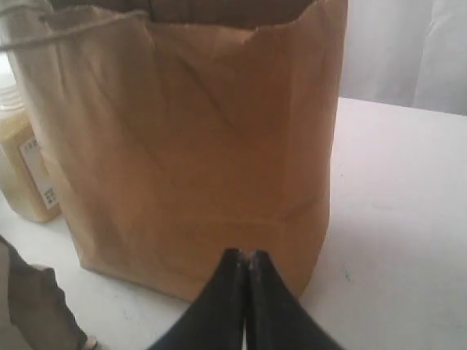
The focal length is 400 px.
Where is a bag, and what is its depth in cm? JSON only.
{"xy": [184, 150], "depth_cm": 23.7}
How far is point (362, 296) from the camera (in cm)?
37.3
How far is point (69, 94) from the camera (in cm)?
25.2
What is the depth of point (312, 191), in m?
0.267
